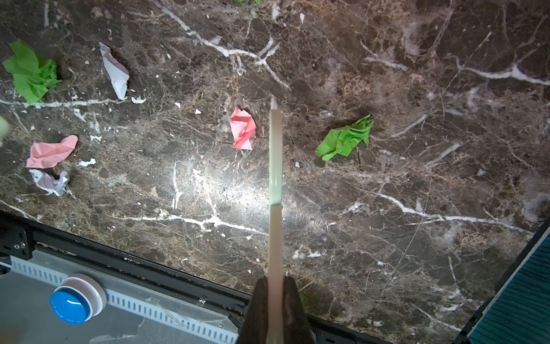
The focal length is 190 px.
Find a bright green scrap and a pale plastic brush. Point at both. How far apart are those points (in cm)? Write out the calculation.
Bright green scrap: at (344, 138), depth ≈ 23.4 cm
Pale plastic brush: at (276, 276), depth ≈ 8.5 cm
Gap in the image plane ≈ 12.2 cm
Depth gap = 23.4 - 8.5 = 14.9 cm
Straight-line distance = sqrt(gap in the image plane^2 + depth gap^2) = sqrt(12.2^2 + 14.9^2) = 19.3 cm
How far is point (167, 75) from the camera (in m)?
0.251
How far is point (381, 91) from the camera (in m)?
0.226
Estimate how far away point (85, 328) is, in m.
0.407
